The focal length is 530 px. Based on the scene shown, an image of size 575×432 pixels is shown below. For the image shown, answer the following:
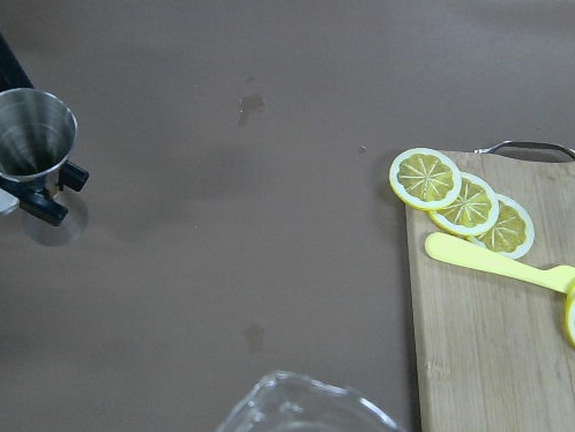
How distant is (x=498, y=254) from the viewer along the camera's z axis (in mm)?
429

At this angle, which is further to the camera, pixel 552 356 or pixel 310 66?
pixel 310 66

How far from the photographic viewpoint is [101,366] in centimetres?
38.8

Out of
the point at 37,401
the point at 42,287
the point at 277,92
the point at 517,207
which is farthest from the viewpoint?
the point at 277,92

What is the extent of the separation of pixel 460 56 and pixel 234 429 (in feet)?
1.32

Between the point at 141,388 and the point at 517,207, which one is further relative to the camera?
the point at 517,207

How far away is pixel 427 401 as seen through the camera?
393 millimetres

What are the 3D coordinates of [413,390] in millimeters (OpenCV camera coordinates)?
(94, 131, 409)

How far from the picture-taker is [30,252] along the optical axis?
16.24 inches

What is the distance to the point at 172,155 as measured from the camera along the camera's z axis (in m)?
0.46

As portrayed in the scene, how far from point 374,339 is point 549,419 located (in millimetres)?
132

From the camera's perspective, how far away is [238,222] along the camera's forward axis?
443mm

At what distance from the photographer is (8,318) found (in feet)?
1.29

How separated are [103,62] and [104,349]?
262mm

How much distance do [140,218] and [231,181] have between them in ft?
0.27

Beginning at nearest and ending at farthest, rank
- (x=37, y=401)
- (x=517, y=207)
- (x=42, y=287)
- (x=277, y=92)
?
(x=37, y=401) → (x=42, y=287) → (x=517, y=207) → (x=277, y=92)

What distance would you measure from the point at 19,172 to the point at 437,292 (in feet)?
1.01

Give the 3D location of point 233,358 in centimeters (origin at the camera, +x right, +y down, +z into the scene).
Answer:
(-4.0, 10.7, 40.2)

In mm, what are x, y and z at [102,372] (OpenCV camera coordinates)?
(-136, 114, 387)

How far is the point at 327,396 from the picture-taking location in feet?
1.32

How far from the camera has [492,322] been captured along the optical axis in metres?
0.42

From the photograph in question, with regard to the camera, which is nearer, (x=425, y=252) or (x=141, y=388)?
(x=141, y=388)

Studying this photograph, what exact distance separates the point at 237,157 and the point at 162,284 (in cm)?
12.8
